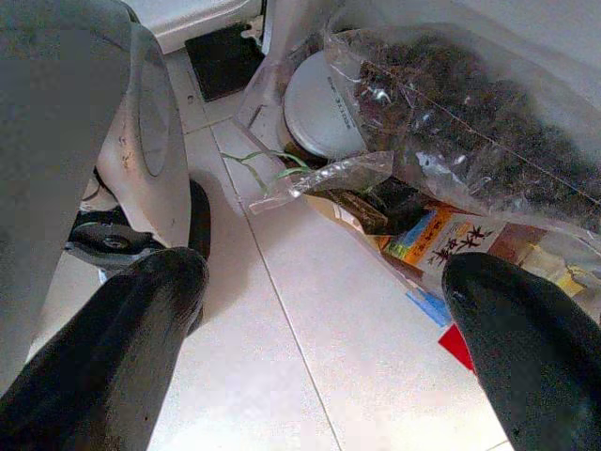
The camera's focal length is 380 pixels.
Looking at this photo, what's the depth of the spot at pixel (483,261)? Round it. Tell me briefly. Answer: Maybe 0.09 m.
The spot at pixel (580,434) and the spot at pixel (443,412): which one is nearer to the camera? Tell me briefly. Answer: Should be the spot at pixel (580,434).
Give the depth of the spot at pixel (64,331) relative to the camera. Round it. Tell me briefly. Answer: Depth: 0.07 m.
